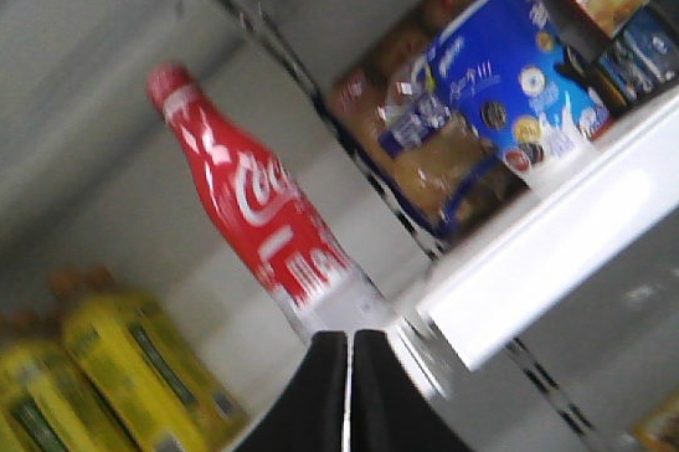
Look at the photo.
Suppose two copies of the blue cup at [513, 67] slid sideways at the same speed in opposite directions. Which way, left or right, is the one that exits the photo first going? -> Right
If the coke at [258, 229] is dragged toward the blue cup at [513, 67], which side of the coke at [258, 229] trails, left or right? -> Left
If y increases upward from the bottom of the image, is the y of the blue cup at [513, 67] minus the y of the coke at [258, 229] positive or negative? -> Positive
